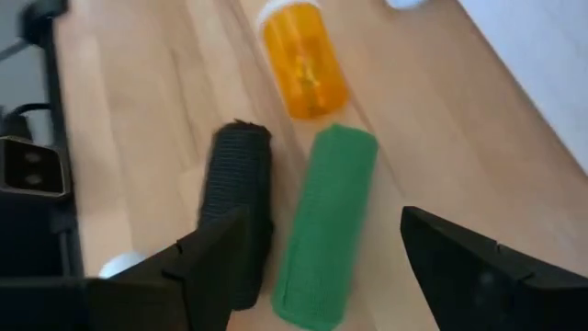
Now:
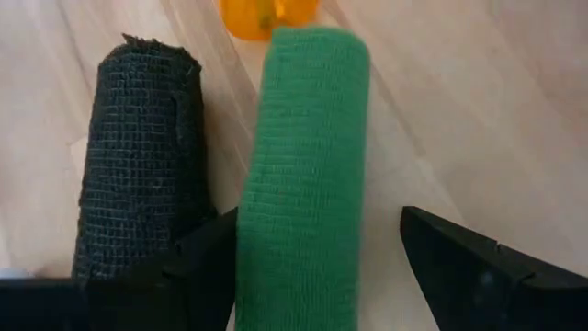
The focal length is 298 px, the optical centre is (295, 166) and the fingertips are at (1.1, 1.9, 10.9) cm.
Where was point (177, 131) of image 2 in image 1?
[259, 174]
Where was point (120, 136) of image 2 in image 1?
[228, 175]
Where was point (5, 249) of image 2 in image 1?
[131, 237]
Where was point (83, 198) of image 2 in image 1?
[203, 207]
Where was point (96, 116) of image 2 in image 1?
[215, 162]
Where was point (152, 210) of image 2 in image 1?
[241, 218]
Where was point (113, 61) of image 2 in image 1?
[225, 132]
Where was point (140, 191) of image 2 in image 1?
[236, 207]
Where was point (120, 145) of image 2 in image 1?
[228, 180]
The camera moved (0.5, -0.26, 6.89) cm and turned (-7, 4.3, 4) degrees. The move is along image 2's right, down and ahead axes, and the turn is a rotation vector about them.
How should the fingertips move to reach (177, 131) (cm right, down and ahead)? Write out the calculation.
In image 1: (259, 174)
Lens distortion: small
Without the rotation = (259, 174) rotated by (7, -4.3, -4) degrees = (235, 141)
Parallax in x = 235 − 177 = 58 px
Pixels from centre = 235 − 295 = -60 px
Depth = (focal length × move right − pixels from centre × move ahead) ÷ parallax = (298 × 0.5 − (-60) × 6.89) ÷ 58 = (149 − (-413.4)) ÷ 58 = 562.4 ÷ 58 = 9.7 cm
Right of the camera = (x − centre x) × depth ÷ focal length = (177 − 295) × 9.7 ÷ 298 = -3.8 cm
Down from the camera = (y − centre y) × depth ÷ focal length = (131 − 166) × 9.7 ÷ 298 = -1.1 cm
From the fingertips = (right, down, depth) − fingertips = (-3.8, -1.1, 9.7) − (1.1, 1.9, 10.9) = (-4.9, -3.0, -1.2) cm
If I closed now, would that point be between the fingertips? no
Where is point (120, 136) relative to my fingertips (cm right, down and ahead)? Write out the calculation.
In image 1: (228, 175)
Lens distortion: small
Without the rotation = (228, 175) rotated by (7, -4.3, -4) degrees = (203, 144)
Parallax in x = 203 − 120 = 83 px
Pixels from centre = 203 − 295 = -92 px
Depth = (focal length × move right − pixels from centre × move ahead) ÷ parallax = (298 × 0.5 − (-92) × 6.89) ÷ 83 = (149 − (-633.88)) ÷ 83 = 782.88 ÷ 83 = 9.4 cm
Right of the camera = (x − centre x) × depth ÷ focal length = (120 − 295) × 9.4 ÷ 298 = -5.5 cm
Down from the camera = (y − centre y) × depth ÷ focal length = (136 − 166) × 9.4 ÷ 298 = -0.9 cm
From the fingertips = (right, down, depth) − fingertips = (-5.5, -0.9, 9.4) − (1.1, 1.9, 10.9) = (-6.6, -2.8, -1.5) cm
If I closed now, would that point be between the fingertips? no
